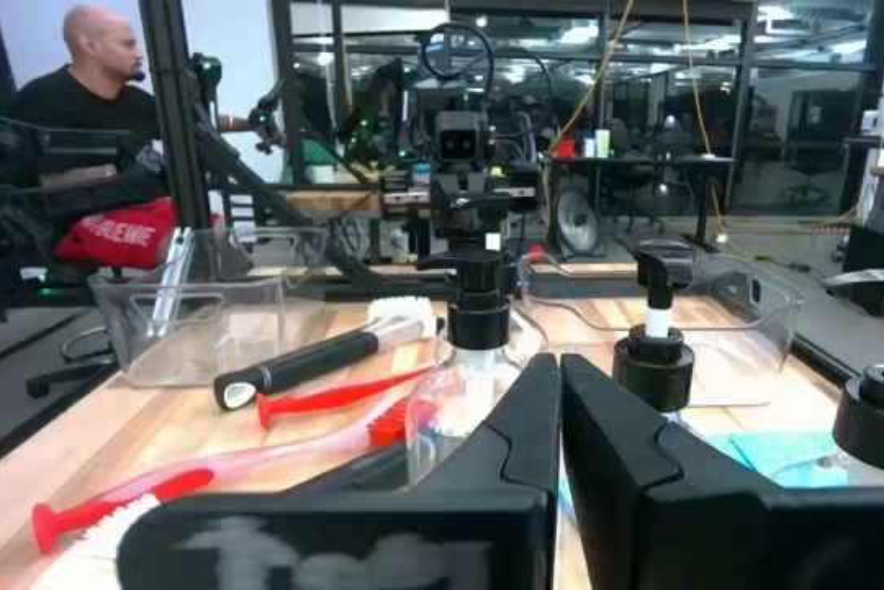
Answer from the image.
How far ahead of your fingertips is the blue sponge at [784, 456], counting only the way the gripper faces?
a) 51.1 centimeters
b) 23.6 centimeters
b
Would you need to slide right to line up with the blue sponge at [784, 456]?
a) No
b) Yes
b
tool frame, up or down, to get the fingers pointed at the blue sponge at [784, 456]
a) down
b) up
a
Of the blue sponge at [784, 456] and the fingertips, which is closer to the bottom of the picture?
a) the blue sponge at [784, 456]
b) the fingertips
a
